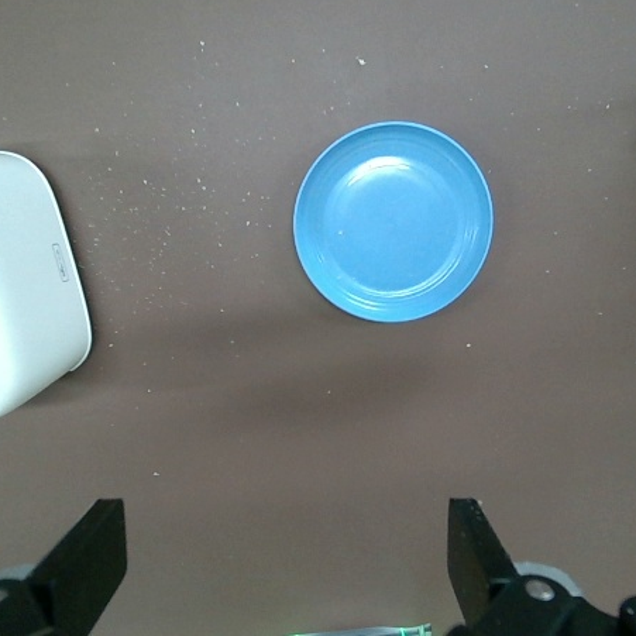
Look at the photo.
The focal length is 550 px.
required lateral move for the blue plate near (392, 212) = right
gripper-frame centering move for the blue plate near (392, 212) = 0.08 metres to the right, 0.12 metres up
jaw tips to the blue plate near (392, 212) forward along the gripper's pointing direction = 0.40 metres
